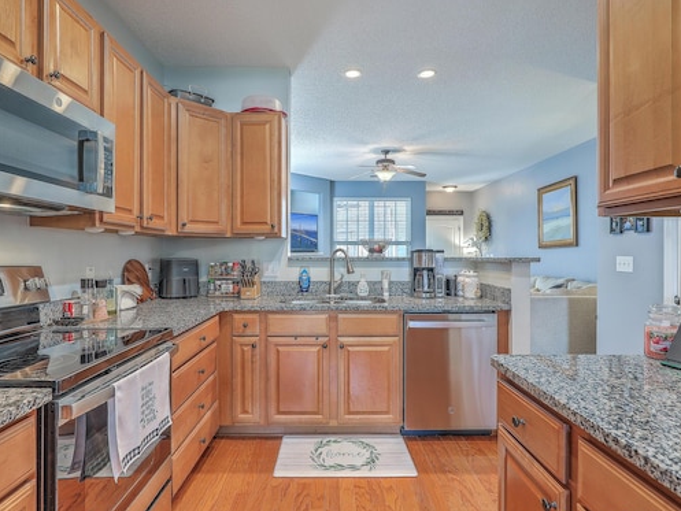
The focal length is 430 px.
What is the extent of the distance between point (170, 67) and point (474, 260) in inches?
107

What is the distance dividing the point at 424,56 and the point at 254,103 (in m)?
1.23

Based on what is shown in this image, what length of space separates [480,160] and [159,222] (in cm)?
514

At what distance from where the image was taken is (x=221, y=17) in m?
2.48

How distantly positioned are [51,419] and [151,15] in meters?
2.35

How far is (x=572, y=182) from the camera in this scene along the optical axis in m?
5.37

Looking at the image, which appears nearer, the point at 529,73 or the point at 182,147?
the point at 182,147

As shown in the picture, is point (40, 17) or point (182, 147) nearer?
point (40, 17)

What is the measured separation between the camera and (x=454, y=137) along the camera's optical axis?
5126 millimetres

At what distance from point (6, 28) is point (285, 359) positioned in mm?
2081

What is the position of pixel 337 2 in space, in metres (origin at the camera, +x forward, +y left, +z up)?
(2.33, 0.02, 1.40)

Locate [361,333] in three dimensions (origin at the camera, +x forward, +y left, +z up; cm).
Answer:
(272, -13, -49)

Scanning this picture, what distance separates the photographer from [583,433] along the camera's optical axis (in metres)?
0.97

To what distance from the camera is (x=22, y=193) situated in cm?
133

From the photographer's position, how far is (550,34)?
2.69 meters

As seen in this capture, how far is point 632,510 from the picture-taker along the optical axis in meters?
0.81

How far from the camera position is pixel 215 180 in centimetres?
290

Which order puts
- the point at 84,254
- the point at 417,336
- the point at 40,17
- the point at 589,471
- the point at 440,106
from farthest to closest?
the point at 440,106 > the point at 417,336 > the point at 84,254 > the point at 40,17 > the point at 589,471

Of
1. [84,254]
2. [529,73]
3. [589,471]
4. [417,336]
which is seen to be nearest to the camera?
[589,471]

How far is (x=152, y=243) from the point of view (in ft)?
10.3

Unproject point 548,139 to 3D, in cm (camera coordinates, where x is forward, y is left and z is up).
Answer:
(511, -244, 138)

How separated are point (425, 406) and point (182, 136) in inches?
91.2

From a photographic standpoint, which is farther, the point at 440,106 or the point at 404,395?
the point at 440,106
